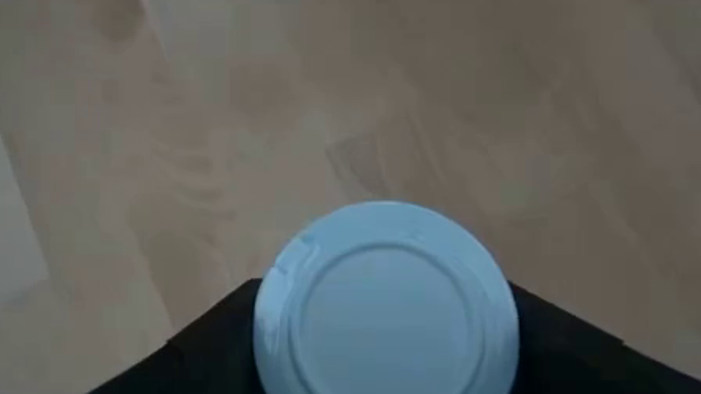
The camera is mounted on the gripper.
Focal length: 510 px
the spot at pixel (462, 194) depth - 19.2 centimetres.
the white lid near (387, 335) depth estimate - 7.9 centimetres.
